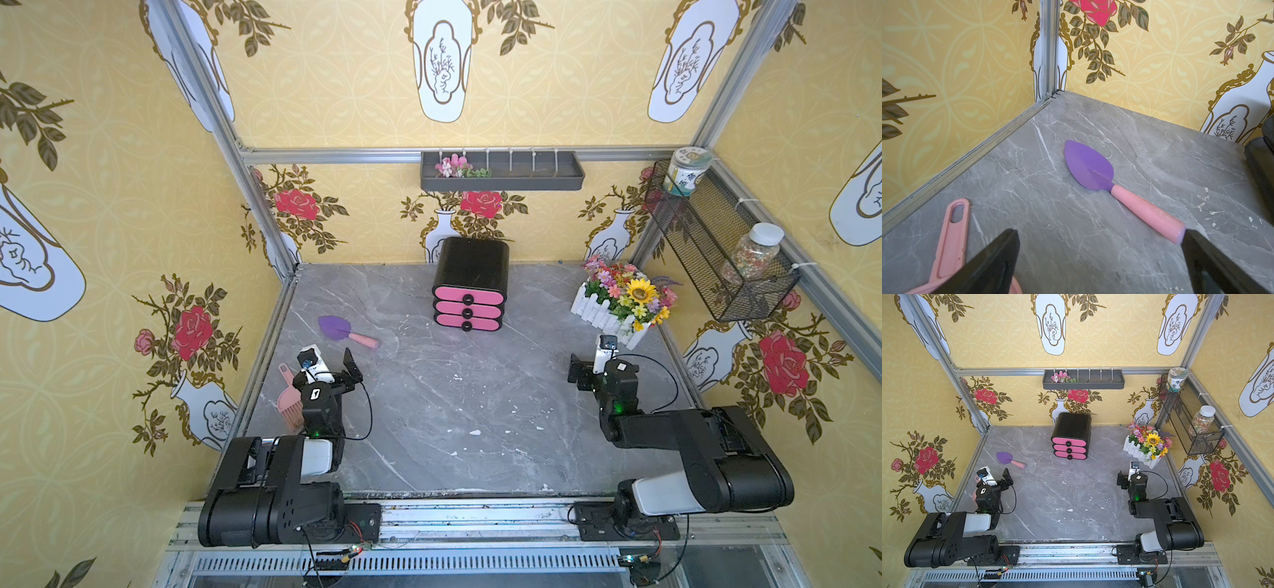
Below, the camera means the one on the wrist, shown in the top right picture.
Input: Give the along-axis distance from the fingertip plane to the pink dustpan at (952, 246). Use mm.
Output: About 50 mm.
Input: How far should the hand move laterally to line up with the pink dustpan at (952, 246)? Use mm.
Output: Left: 147 mm.
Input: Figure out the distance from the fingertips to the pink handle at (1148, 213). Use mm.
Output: About 145 mm.
